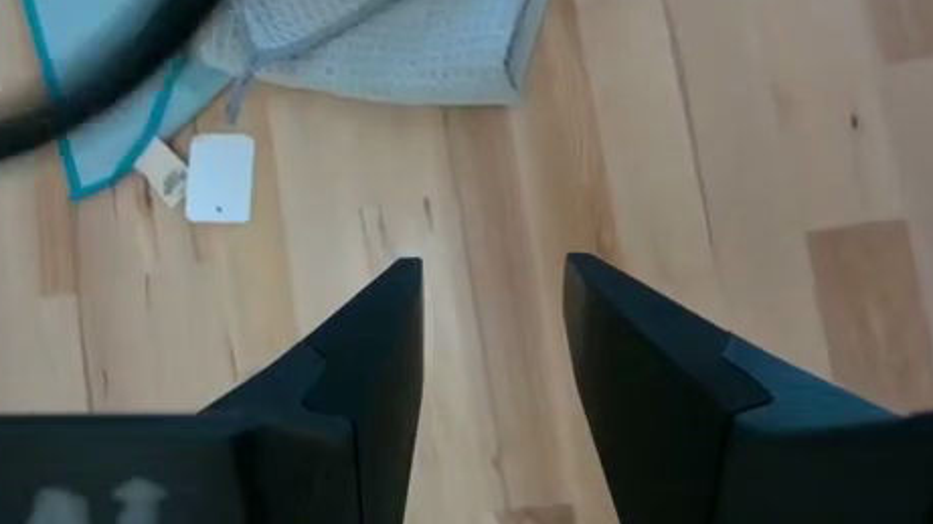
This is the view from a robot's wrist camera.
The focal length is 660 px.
(1) Does moving the small white tag seen at (223, 152) leftward, as the camera sees it, eat into the gap between it and the teal hem? Answer in JSON.
Solution: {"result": "yes"}
(2) Rotate this picture by 180°. Which side is the small white tag seen at (223, 152) on relative to the teal hem, left or right? Answer in JSON.
Solution: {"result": "left"}
